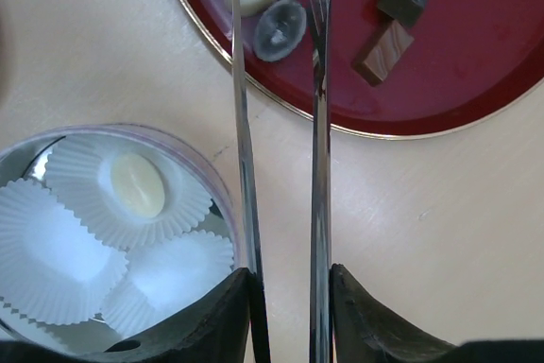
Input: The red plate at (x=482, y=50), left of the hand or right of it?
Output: Confirmed: right.
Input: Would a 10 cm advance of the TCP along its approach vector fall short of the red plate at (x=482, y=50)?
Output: Yes.
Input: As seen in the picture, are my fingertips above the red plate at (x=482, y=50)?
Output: No.
